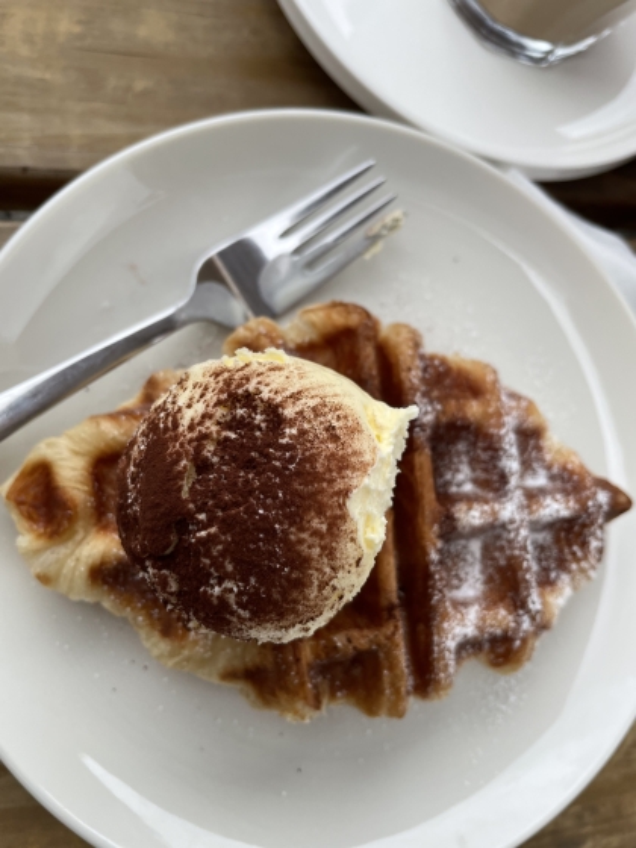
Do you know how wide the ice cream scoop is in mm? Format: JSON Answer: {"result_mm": 66}
